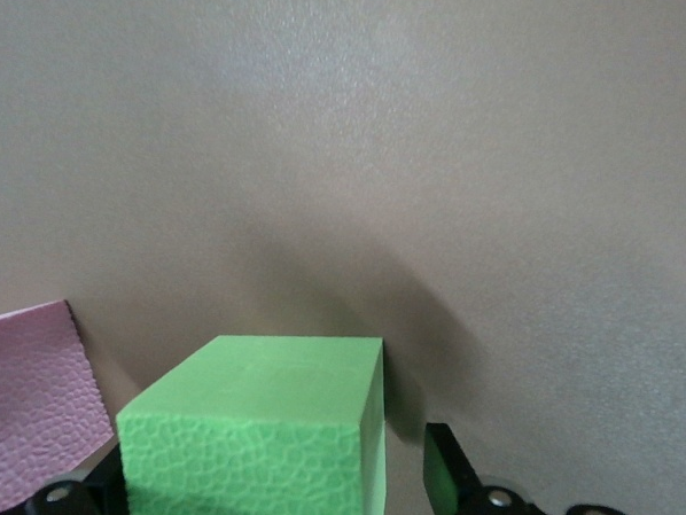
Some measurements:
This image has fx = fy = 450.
Which way along the image's horizontal axis does the pale pink block @ (29,415) need to go to meet the green block @ (254,446)? Reply with left or right. right
Toward the pale pink block @ (29,415): does the green block @ (254,446) go closer to the camera or farther from the camera? farther
For the gripper to avoid the pale pink block @ (29,415), is the correct image-space direction down or up? down
